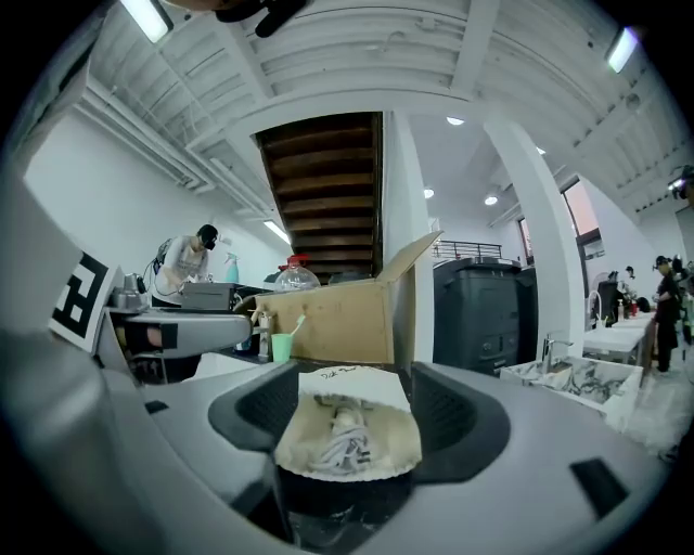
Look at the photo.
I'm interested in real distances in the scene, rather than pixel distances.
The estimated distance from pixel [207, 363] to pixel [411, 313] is 91.8 centimetres.
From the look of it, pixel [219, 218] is 230.0 centimetres from the camera.
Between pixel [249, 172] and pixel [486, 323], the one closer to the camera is pixel [486, 323].
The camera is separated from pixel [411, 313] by 81.1 centimetres.
